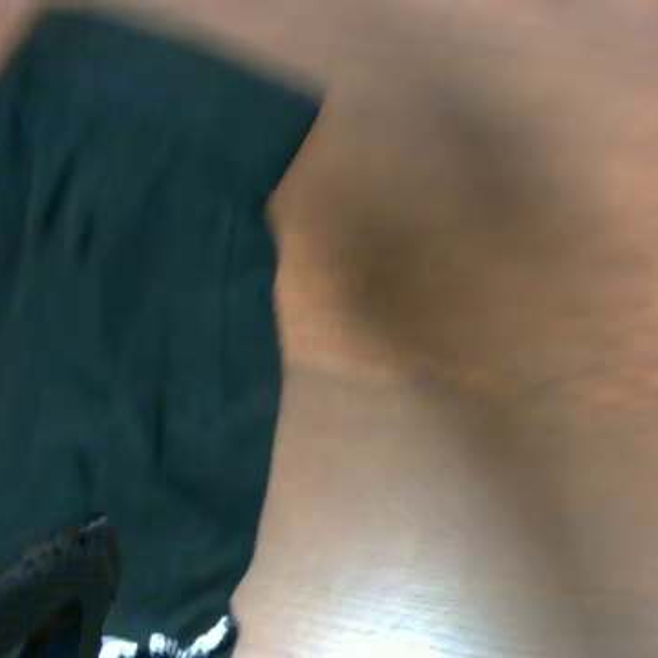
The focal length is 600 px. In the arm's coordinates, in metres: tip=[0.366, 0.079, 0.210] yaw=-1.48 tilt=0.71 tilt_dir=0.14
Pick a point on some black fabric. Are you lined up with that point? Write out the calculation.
Black fabric: at (48, 393)
Where the gripper would land if it went straight down: (419, 501)
Error right in the picture ≈ -0.208 m
Error up in the picture ≈ 0.056 m
Picture right, in the arm's axes = (cos(yaw), sin(yaw)) = (cos(-1.48), sin(-1.48)) = (0.091, -0.996)
Picture up, in the arm's axes = (-sin(yaw), cos(yaw)) = (0.996, 0.091)
Move = error right × picture right + error up × picture up = -0.208 × (0.091, -0.996) + 0.056 × (0.996, 0.091) = (0.037, 0.212) m
Target = tip + move = (0.366, 0.079) + (0.037, 0.212) = (0.403, 0.291) m
Distance to move = √(0.037² + 0.212²) = 0.215 m
Lined up (within 0.02 m)? 0.215 ≥ 0.02, so no
